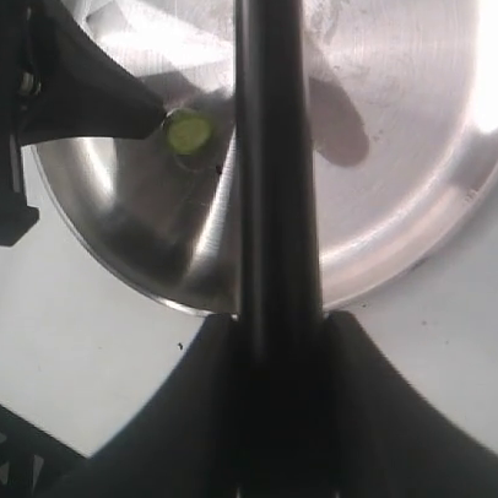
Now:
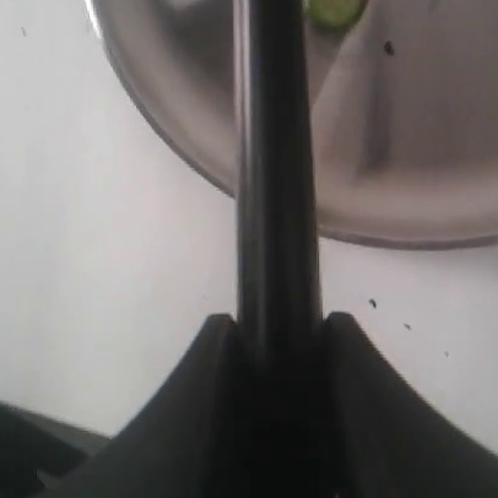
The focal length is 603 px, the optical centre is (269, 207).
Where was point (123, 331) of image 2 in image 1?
[19, 333]
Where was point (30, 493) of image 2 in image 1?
out of view
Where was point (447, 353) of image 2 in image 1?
hidden
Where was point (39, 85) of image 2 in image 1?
out of view
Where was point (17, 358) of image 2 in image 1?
out of view
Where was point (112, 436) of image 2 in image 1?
[0, 406]
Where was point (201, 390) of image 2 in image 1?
on the gripper
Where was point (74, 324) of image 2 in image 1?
out of view
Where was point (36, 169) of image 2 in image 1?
out of view
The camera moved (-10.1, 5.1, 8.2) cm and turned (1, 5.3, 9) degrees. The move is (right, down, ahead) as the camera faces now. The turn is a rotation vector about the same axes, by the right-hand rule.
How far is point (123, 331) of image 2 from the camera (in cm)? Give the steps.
Match in image 1: (19, 333)
Lens distortion: small
Without the rotation = (19, 333) rotated by (-1, -5.3, -9) degrees = (-25, 394)
Parallax in x = -25 - 123 = -148 px
Pixels from centre = -25 - 269 = -294 px
Depth = (focal length * move right - pixels from centre * move ahead) / parallax = (603 * (-10.1) - (-294) * 8.2) / (-148) = (-6090.3 - (-2410.8)) / (-148) = -3679.5 / (-148) = 24.9 cm
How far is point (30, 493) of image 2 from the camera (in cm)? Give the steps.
Match in image 1: out of view, so can't triangulate
Depth by eye: about 28.2 cm
